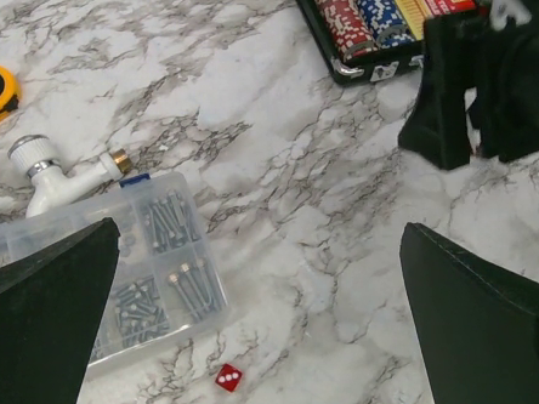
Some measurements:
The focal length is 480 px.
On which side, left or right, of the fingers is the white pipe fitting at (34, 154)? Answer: Left
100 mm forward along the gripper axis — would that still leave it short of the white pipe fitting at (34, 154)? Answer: Yes
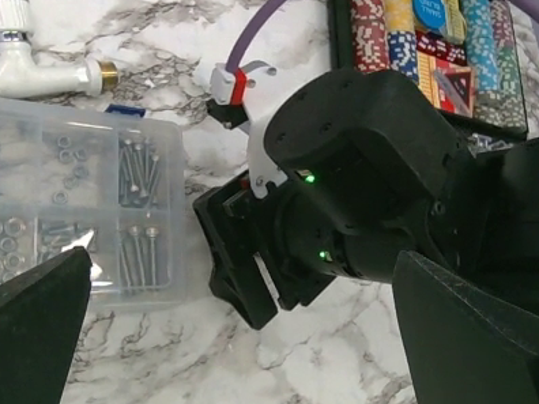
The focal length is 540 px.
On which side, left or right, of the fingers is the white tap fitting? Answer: Left
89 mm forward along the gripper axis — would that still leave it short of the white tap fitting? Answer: Yes
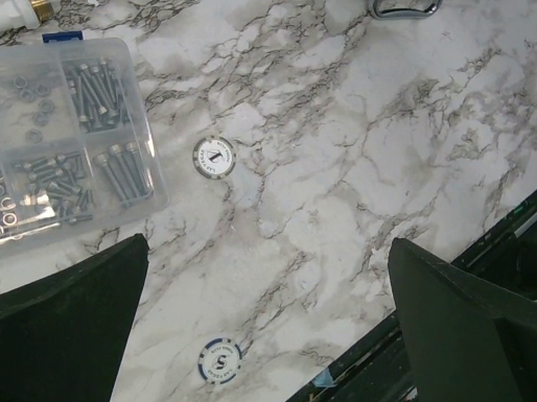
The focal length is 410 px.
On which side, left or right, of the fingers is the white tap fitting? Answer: Left
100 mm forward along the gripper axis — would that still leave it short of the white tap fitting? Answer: Yes
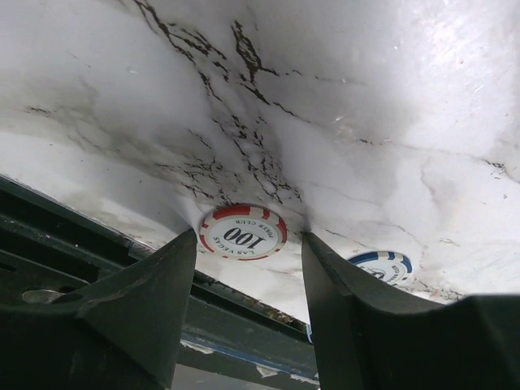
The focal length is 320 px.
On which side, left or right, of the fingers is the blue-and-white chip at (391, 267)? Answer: Right
